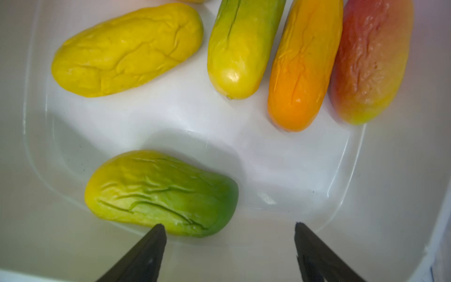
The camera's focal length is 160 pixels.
Question: need the TCP aimed at the orange mango at pixel (303,64), camera frame up or down?
Answer: Up.

Question: What's the depth of the orange mango at pixel (303,64) in this frame?
Answer: 12.4 cm.

Question: The orange mango at pixel (303,64) is on the left or the right of the end effector?
Answer: Right.

